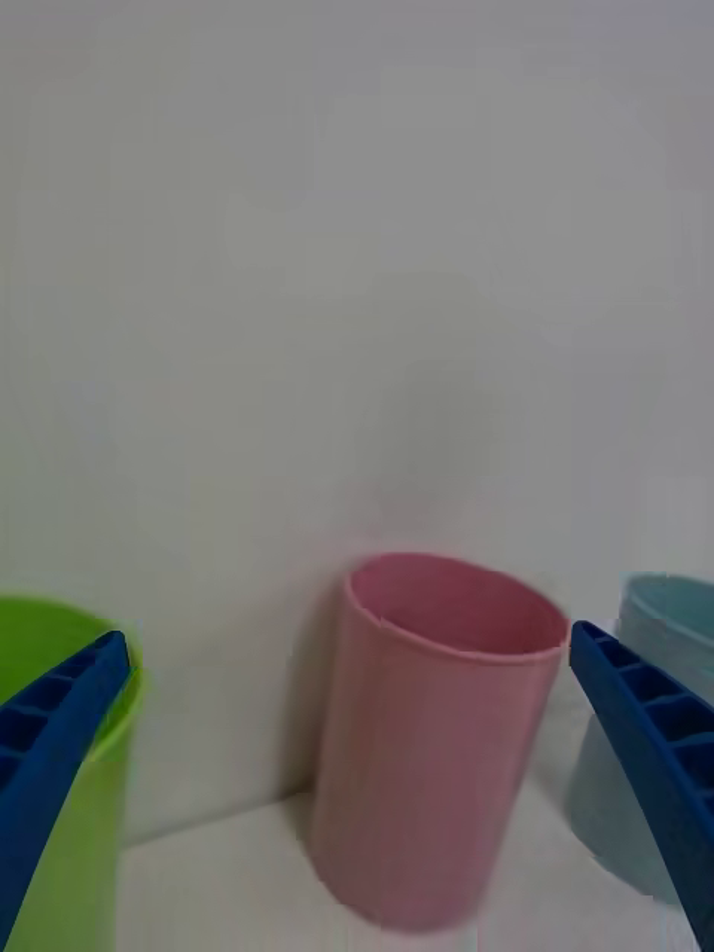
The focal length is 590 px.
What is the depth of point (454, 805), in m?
0.37
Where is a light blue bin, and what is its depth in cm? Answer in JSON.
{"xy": [622, 811], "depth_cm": 46.8}
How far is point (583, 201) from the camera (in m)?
0.48
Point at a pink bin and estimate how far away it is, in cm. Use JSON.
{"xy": [424, 744], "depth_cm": 36.0}
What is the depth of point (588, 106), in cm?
46.0
